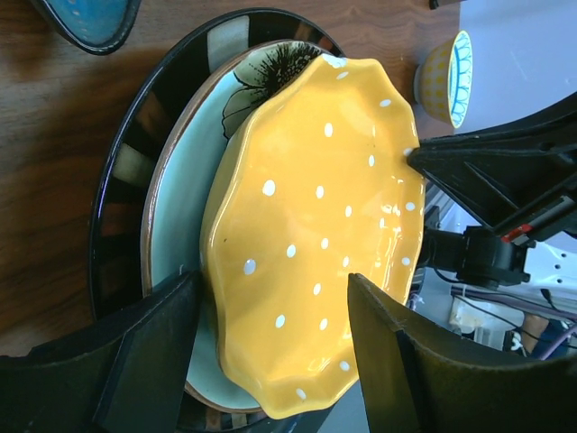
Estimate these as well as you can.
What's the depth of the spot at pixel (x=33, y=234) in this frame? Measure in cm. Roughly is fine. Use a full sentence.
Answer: Looking through the camera, the spot at pixel (x=33, y=234) is about 15 centimetres away.
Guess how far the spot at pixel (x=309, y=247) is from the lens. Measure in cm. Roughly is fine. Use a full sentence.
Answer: Relative to the camera, the spot at pixel (x=309, y=247) sits at a depth of 19 centimetres.
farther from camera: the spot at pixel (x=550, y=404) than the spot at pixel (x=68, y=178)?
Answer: no
